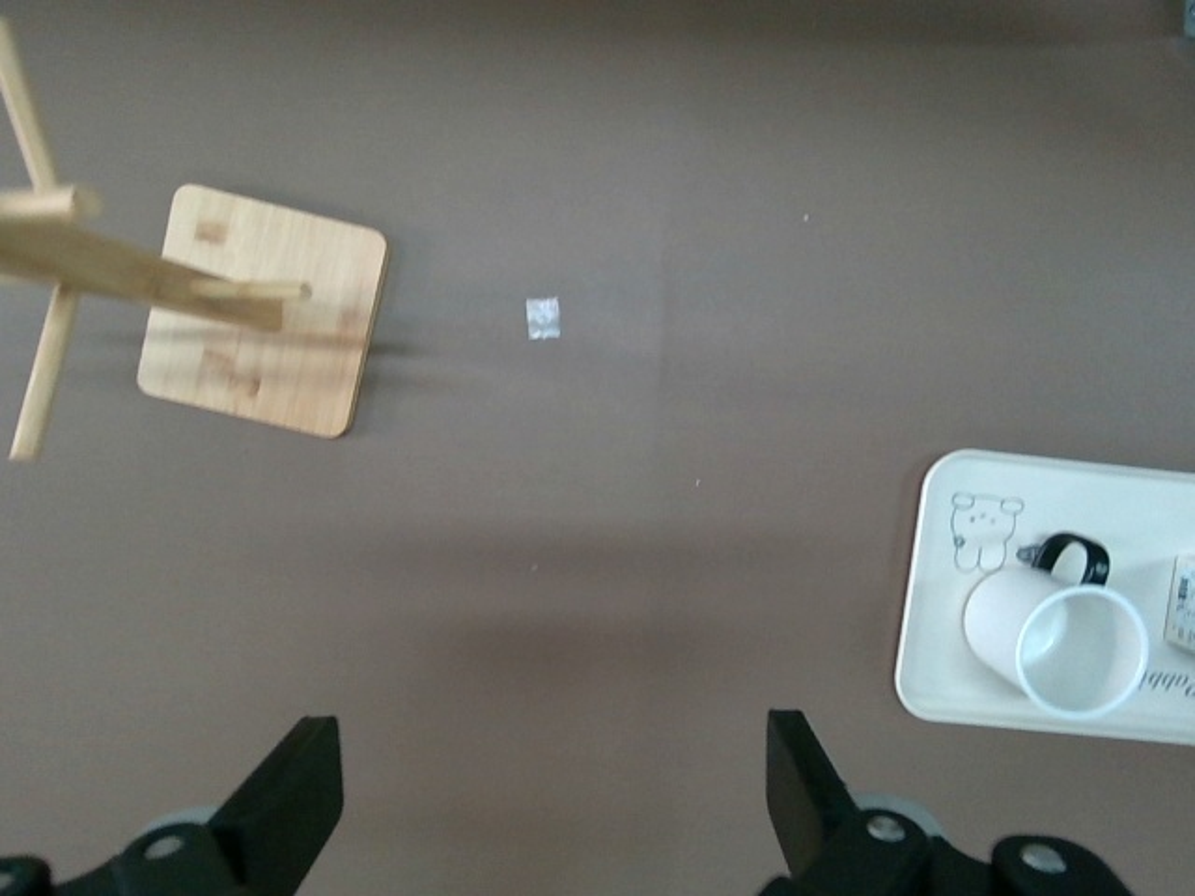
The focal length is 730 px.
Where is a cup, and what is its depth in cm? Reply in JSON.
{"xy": [1068, 643], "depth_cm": 57.9}
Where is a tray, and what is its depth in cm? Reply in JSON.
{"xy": [990, 504], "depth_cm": 57.6}
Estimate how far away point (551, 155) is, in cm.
54.8
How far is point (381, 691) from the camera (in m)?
0.571
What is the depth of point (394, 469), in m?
0.560
